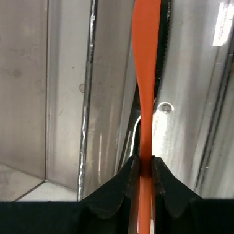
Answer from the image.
Measured from the fingertips, the slim orange plastic knife located at (147, 55) is 6.3 cm away.
